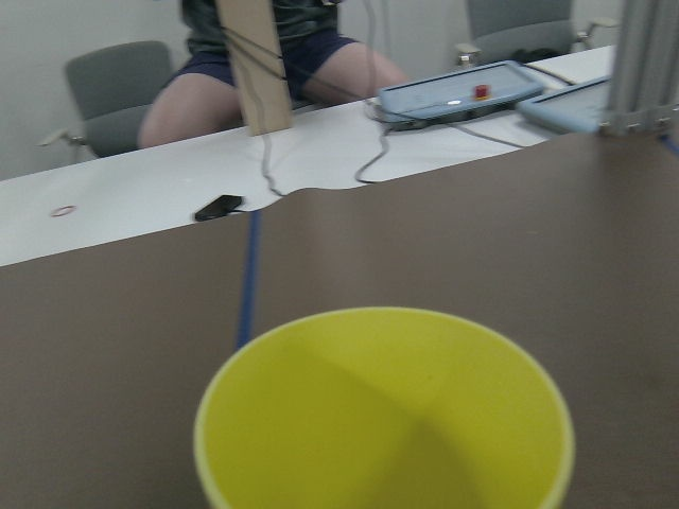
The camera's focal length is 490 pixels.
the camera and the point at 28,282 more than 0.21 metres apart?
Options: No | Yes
Yes
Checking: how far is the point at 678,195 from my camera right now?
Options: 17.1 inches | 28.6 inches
17.1 inches
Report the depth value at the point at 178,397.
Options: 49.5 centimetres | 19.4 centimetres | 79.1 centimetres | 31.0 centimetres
31.0 centimetres
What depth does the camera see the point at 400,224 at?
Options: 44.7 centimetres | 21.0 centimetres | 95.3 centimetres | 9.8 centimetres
44.7 centimetres
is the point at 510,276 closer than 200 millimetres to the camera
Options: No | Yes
No
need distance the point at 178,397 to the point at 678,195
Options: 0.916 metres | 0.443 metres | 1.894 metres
0.443 metres
